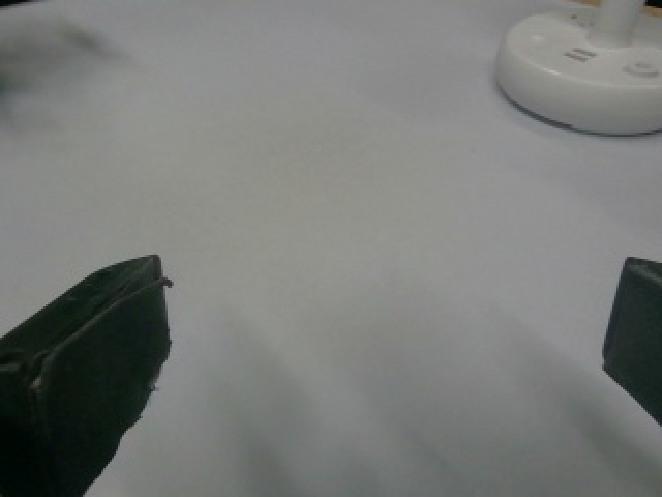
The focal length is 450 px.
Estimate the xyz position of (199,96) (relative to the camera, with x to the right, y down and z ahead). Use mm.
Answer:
(-87, -101, 300)

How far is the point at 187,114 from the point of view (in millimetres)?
283

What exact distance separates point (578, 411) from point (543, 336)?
0.091 feet

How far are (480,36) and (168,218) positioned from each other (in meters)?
0.28

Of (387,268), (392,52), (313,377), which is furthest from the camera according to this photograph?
(392,52)

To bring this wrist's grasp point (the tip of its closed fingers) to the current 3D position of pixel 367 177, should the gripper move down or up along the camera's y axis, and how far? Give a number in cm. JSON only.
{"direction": "up", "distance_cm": 4.3}

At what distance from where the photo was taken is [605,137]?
0.24 metres

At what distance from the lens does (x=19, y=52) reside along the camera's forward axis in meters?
0.36

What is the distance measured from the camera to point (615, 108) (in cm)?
22.6

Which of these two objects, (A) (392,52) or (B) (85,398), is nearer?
(B) (85,398)

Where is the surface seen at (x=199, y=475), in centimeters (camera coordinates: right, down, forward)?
(-3.9, 6.7, 13.4)

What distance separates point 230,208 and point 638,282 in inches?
6.93

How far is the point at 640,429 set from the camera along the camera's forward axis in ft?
0.44

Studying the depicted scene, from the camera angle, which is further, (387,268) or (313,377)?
(387,268)

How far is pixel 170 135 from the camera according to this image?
0.27 m

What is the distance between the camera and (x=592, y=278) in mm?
177

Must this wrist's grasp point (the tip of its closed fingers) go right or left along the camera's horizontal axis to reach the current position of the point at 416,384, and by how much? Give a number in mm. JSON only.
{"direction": "right", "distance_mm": 18}

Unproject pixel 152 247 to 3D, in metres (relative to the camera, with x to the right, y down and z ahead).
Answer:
(-0.080, 0.000, 0.203)

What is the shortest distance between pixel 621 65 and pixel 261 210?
0.674 ft

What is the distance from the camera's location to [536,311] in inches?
6.59

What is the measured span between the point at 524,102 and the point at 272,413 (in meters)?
0.22

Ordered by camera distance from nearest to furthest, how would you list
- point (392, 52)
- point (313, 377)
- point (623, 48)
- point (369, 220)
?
1. point (313, 377)
2. point (369, 220)
3. point (623, 48)
4. point (392, 52)

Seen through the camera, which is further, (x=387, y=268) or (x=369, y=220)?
(x=369, y=220)

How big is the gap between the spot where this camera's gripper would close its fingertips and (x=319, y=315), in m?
0.06

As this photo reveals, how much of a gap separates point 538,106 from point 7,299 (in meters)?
0.28

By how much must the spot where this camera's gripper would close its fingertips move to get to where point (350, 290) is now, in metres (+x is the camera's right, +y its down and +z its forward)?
(-0.003, 0.010, 0.067)

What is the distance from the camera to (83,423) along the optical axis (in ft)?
0.21
